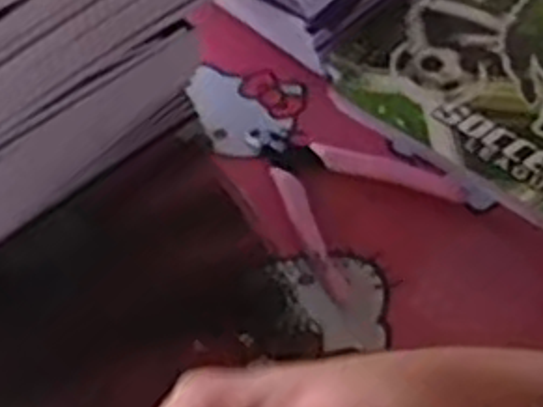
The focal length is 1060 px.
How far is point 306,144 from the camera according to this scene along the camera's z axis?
2.082 feet

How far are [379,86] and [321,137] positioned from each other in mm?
56

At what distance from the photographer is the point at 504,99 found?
59.2 cm

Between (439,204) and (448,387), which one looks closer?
(448,387)

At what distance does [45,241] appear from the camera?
586 millimetres

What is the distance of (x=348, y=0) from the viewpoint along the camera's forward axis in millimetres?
633

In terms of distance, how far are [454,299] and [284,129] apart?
0.15m

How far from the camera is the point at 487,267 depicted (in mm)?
581

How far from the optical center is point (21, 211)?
0.56m

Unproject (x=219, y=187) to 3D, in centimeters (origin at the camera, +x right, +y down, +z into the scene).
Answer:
(-3.0, -0.9, 61.3)

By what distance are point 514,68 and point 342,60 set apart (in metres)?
0.10

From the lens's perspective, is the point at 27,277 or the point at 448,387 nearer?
the point at 448,387

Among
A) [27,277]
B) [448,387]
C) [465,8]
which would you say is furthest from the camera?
[465,8]

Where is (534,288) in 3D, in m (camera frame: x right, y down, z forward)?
(0.141, 0.045, 0.573)

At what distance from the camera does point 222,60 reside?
0.67 m

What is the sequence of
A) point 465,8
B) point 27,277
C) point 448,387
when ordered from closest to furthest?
point 448,387 < point 27,277 < point 465,8

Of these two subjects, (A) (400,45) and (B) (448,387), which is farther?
(A) (400,45)

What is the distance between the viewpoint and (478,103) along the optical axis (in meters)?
0.59

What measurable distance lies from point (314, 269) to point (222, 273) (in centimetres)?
6.3

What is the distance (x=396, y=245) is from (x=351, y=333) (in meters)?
0.06

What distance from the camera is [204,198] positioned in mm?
613

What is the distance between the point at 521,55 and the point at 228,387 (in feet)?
1.17

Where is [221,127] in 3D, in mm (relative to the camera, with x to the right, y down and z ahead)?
(-30, -46, 639)
